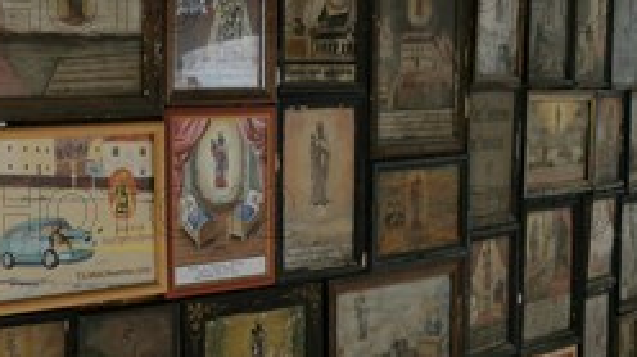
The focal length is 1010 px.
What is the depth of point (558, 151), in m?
2.889
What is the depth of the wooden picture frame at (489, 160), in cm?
268.6
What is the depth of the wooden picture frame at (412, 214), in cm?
247.9
